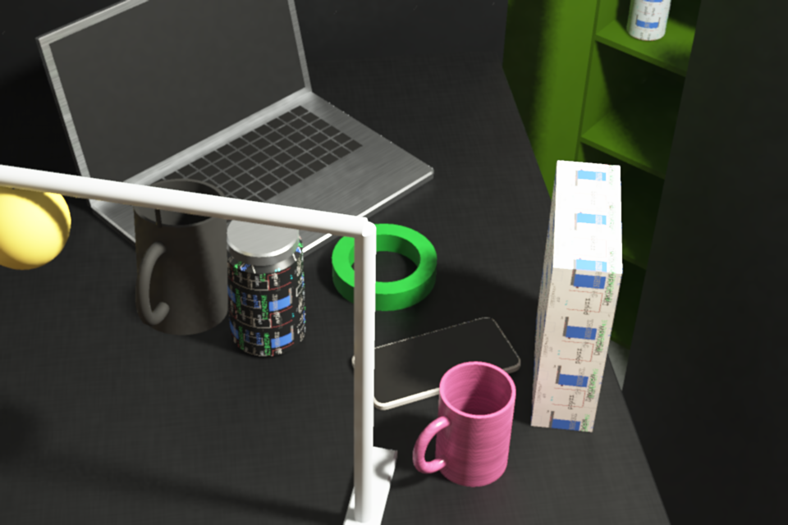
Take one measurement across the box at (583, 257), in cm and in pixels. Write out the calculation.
Actual span: about 25.0 cm
Endpoints: (561, 428), (596, 164)
Apparent span = sqrt((596 - 561)^2 + (428 - 164)^2) = 266 px
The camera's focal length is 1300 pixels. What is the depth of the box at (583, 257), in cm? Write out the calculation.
Depth = focal length * actual span / apparent span = 1300 * 25.0 / 266 = 122.2 cm
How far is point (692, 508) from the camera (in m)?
1.936
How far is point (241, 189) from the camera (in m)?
1.466
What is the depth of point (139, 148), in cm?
146.2
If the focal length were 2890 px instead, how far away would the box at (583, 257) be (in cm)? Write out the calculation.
Depth = focal length * actual span / apparent span = 2890 * 25.0 / 266 = 271.6 cm
